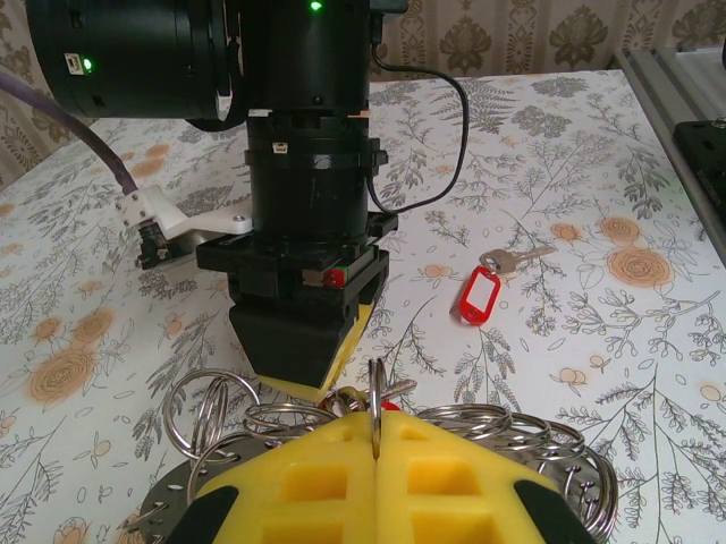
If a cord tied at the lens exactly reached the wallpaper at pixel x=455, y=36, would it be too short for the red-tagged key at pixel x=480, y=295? no
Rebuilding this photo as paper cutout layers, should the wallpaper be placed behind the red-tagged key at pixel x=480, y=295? yes
